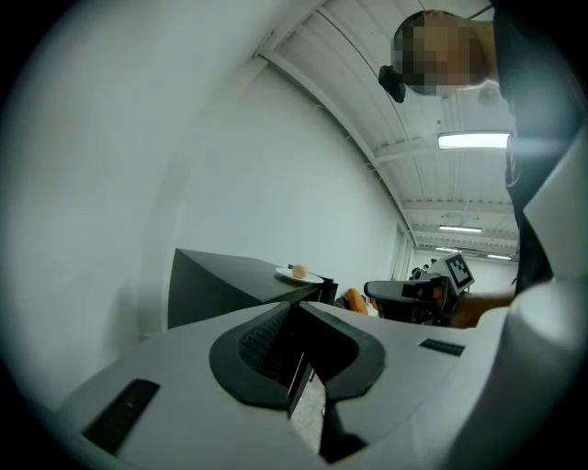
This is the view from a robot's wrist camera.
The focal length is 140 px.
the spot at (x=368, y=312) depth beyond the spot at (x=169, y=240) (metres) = 1.10
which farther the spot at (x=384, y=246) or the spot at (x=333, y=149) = spot at (x=384, y=246)
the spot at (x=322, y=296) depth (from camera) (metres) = 0.49
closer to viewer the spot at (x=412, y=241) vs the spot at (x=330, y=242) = spot at (x=330, y=242)
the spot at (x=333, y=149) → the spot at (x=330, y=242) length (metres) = 1.16
